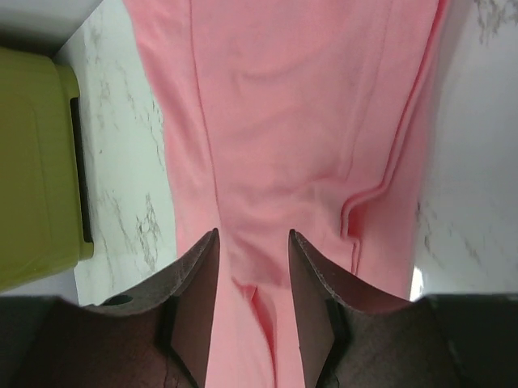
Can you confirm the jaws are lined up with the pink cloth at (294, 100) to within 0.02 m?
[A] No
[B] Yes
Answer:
[A]
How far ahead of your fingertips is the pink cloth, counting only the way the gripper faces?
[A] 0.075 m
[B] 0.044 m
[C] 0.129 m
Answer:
[A]
